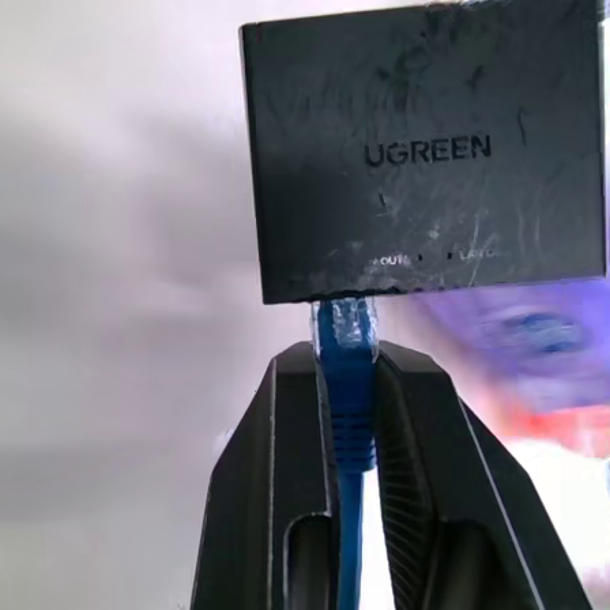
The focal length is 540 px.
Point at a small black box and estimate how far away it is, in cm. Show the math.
Position in the image: (426, 139)
Opposite edges: (253, 162), (601, 133)
Span in pixels = √((601 − 253)² + (162 − 133)²) = 349 px
Actual span ≈ 4.7 cm
Distance = focal length × actual span ÷ span in pixels = 540 × 4.7 ÷ 349 = 7.3 cm
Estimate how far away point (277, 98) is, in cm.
7.4
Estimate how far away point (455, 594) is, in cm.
6.2
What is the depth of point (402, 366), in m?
0.079
